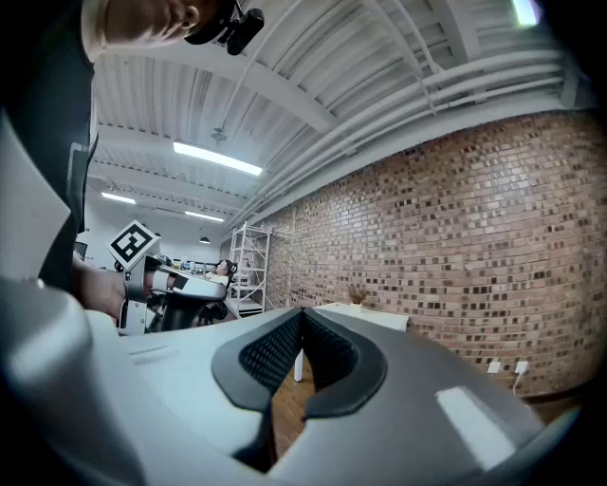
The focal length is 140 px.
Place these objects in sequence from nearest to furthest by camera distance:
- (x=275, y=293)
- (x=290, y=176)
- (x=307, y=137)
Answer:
(x=307, y=137) < (x=290, y=176) < (x=275, y=293)

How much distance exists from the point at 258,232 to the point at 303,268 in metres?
1.417

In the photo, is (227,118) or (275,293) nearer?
(227,118)

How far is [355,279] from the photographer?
4.769 ft

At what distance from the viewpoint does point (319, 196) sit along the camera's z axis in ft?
6.938

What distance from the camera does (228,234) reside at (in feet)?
14.340

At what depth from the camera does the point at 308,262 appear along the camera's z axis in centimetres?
204.6

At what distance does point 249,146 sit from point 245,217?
2.582 meters

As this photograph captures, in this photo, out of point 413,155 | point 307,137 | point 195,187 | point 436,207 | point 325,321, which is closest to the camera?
point 325,321

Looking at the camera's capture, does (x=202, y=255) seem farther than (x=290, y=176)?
Yes

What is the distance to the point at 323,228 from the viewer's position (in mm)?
1932

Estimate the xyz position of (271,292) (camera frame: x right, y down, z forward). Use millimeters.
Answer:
(-658, 1049, 2697)

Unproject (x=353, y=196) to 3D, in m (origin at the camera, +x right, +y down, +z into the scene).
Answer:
(0.581, -0.516, 1.638)

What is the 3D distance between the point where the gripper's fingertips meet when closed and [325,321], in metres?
0.029

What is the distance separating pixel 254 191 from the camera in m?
3.444

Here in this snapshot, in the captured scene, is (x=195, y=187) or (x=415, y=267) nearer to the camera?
(x=415, y=267)

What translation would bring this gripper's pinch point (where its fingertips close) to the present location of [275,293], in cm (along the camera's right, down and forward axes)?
(-55.0, 96.7, 247.4)

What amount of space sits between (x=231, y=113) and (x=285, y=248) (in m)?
2.241

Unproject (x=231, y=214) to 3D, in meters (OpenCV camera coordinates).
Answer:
(-2.719, -0.923, 4.952)

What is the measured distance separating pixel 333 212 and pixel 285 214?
1229 millimetres

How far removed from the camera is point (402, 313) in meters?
1.023

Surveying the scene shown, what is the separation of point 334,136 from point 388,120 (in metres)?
0.581

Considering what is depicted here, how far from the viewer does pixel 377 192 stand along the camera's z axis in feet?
4.588

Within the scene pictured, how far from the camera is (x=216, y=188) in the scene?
3.236 meters

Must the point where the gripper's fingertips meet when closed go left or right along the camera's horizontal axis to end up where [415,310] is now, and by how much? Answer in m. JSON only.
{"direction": "right", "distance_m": 0.928}

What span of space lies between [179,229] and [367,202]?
5903 mm

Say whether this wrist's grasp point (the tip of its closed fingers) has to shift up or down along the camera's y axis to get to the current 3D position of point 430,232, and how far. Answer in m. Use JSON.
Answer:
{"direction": "up", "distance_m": 0.117}
